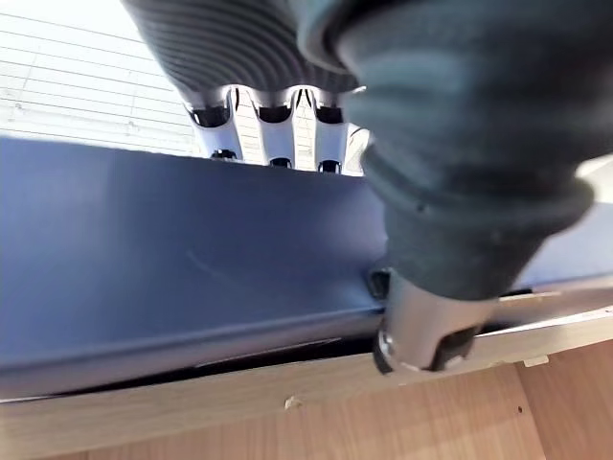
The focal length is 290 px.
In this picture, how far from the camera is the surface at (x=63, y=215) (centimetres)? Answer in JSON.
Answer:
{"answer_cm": 7.0}
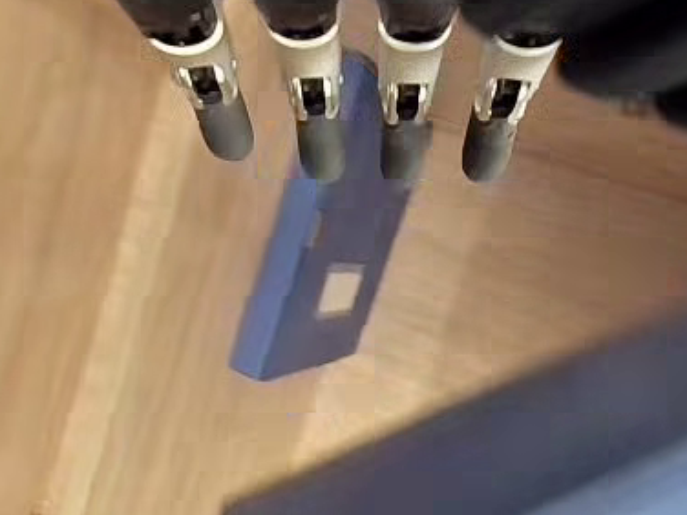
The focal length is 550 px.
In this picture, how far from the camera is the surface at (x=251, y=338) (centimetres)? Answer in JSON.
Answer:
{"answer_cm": 48.6}
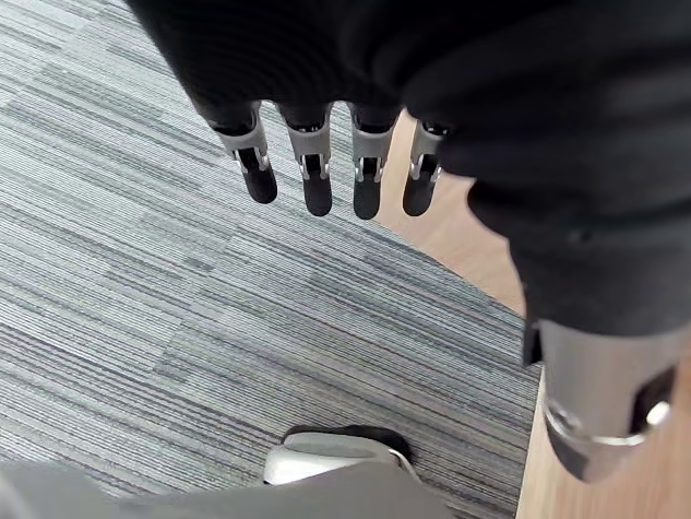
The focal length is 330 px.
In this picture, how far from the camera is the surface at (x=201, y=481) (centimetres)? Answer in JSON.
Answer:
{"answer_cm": 45.2}
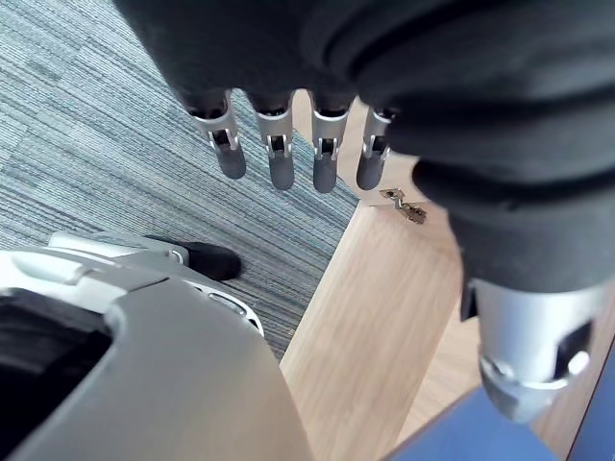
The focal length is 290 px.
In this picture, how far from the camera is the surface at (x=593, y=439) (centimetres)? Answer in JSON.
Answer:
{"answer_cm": 31.0}
